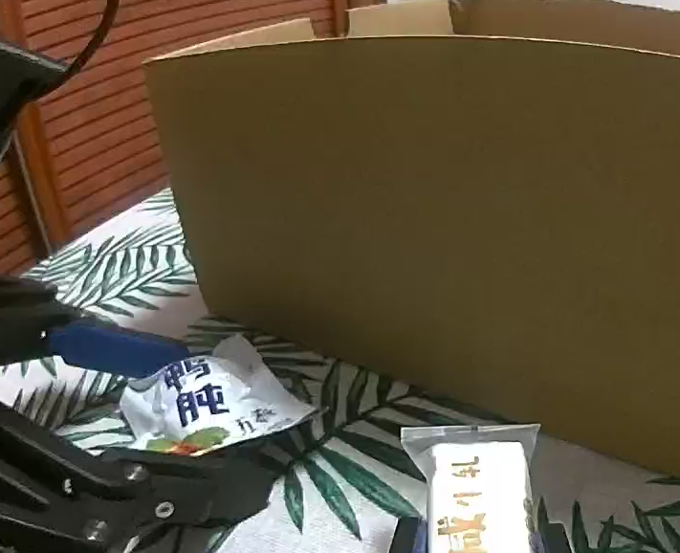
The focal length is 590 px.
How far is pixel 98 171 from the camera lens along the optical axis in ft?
2.661

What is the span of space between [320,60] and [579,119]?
7.6 centimetres

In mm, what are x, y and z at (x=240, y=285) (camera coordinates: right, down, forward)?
(-43, 3, 251)

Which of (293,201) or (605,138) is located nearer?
(605,138)

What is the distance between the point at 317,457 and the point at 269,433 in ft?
0.062

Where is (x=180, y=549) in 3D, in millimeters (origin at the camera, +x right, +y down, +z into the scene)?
(-53, 80, 163)

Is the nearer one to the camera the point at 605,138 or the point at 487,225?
the point at 605,138

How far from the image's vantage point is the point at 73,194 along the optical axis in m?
0.785

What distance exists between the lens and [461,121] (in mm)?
142

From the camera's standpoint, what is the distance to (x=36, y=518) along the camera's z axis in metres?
0.110

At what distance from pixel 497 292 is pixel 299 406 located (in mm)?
77

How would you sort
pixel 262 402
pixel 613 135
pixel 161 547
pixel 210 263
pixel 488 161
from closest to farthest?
pixel 613 135 → pixel 488 161 → pixel 161 547 → pixel 262 402 → pixel 210 263

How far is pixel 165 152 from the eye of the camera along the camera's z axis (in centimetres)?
24.1

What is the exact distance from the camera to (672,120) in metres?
0.106

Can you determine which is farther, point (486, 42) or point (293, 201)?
point (293, 201)

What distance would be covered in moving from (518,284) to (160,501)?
0.113 m

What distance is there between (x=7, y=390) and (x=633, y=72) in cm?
29.1

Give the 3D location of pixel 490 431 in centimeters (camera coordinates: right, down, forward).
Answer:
(3.5, 3.6, 13.1)

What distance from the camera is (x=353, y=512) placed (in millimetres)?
165

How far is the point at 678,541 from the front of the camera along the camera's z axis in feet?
0.428

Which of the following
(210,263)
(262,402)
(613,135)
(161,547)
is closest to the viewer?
(613,135)

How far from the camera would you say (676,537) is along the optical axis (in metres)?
0.132

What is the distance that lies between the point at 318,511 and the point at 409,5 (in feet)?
0.991
